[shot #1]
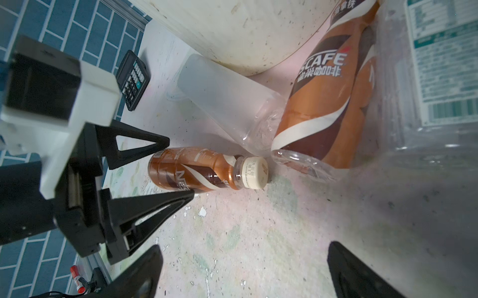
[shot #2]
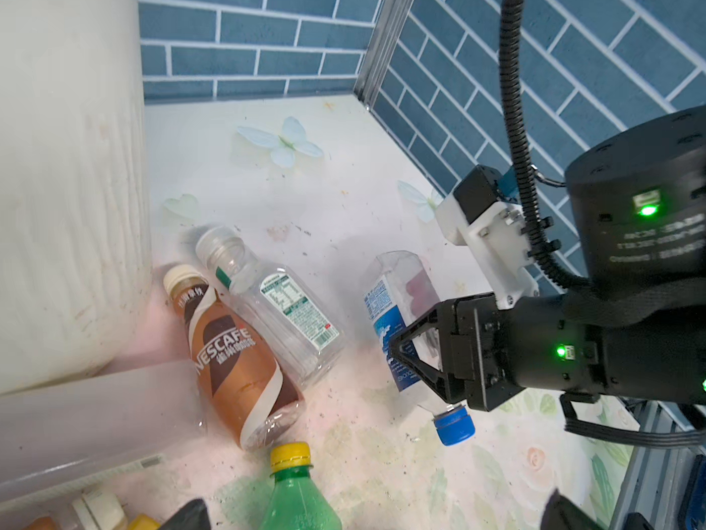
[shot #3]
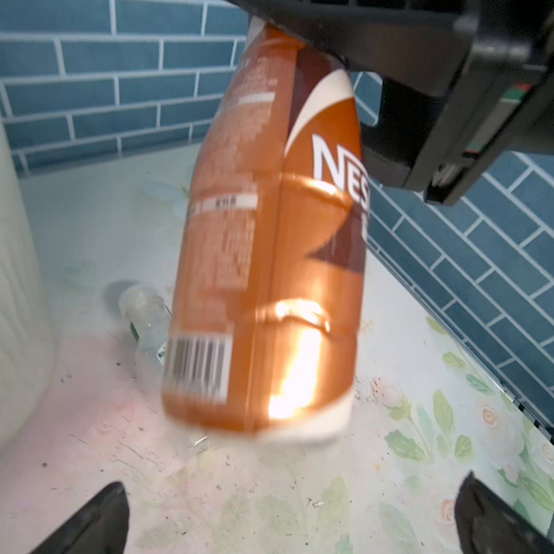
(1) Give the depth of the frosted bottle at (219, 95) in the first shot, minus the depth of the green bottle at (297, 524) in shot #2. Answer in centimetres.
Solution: -3.9cm
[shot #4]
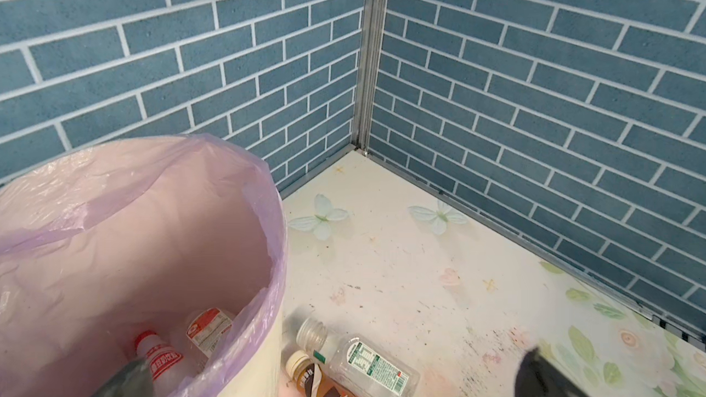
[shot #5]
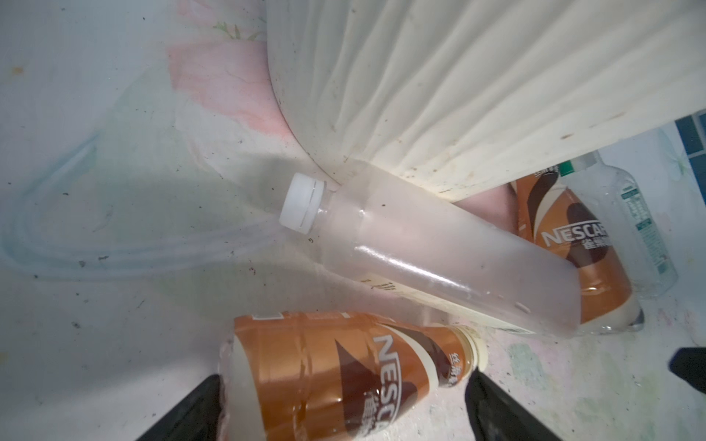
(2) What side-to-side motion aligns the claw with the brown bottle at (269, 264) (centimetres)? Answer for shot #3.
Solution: 0.4cm left
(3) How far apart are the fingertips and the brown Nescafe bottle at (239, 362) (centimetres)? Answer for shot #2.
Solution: around 18.9cm
